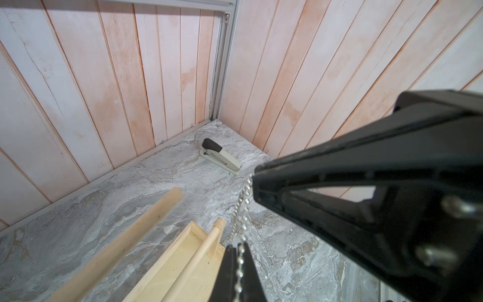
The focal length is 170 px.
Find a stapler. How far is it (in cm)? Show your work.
Pixel: (212, 151)
Edge pixels: (202, 145), (240, 167)
Span in pixels = sqrt((240 - 202)**2 + (167 - 145)**2) = 44 px
Real span ~ 14.0 cm
Distance from the camera = focal length * real span / span in pixels = 170 * 14.0 / 44 = 54.1 cm
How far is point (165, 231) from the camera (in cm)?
39.7
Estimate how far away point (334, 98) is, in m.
0.483
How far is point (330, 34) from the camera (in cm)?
42.7
